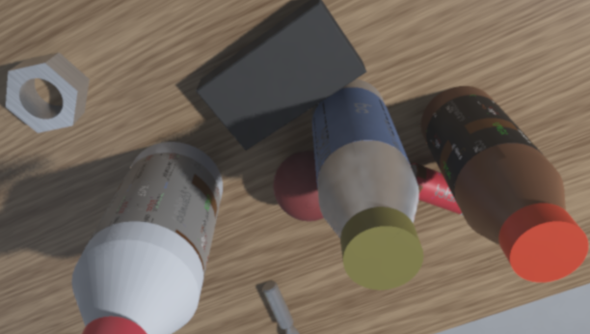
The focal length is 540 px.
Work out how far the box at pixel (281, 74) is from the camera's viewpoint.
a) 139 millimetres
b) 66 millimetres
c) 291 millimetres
c
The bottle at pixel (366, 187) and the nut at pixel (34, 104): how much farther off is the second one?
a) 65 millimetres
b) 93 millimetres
b
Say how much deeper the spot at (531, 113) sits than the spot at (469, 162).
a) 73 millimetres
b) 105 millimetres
a
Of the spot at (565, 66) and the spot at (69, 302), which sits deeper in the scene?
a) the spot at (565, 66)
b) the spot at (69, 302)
b
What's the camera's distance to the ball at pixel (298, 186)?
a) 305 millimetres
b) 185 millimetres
a
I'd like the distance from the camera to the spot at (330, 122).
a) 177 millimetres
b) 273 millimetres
b
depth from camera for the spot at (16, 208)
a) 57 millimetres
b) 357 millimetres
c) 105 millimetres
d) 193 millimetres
b
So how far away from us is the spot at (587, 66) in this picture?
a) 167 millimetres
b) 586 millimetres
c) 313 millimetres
c
